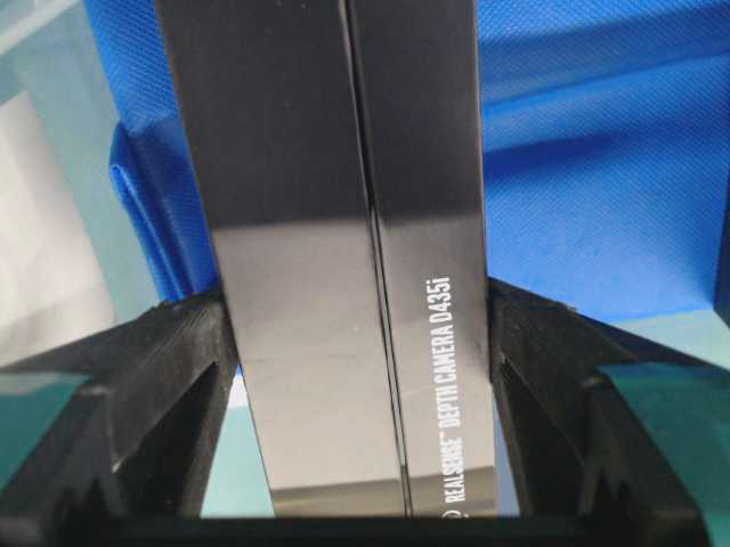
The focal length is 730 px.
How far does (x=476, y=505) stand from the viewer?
0.536ft

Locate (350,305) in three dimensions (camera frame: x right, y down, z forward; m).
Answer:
(0.000, 0.007, 0.143)

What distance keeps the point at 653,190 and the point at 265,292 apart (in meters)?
0.150

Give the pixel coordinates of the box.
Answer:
(355, 262)

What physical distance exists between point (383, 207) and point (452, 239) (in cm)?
1.5

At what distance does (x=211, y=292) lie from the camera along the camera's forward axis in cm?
15.1

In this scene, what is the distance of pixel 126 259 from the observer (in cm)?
20.2

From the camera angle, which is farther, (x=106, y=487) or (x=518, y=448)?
(x=518, y=448)

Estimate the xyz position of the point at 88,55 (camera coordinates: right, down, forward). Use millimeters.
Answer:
(-71, -57, 193)

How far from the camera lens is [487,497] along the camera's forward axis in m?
0.163

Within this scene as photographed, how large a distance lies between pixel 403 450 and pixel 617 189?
0.410 feet

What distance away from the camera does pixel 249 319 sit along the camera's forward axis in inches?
5.66

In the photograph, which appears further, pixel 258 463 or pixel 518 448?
pixel 258 463

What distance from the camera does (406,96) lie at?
0.126 m

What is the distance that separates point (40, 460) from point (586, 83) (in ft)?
0.617

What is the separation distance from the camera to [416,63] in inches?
4.88

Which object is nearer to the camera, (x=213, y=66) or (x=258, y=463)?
(x=213, y=66)

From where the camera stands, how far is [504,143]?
0.750ft
